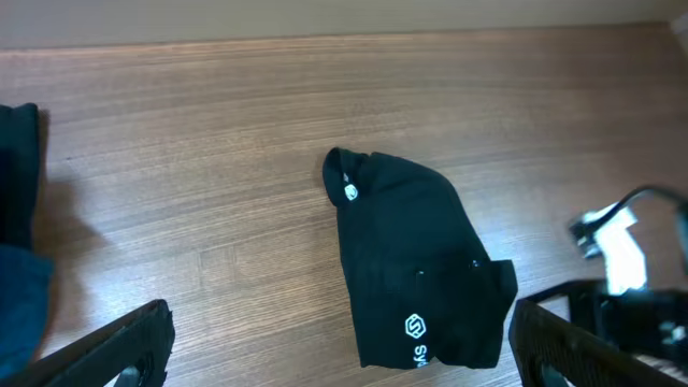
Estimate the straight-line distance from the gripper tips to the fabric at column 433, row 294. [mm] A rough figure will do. approx 295 millimeters
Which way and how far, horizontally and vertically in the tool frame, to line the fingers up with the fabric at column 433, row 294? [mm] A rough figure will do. right by 94 millimeters, down by 182 millimeters
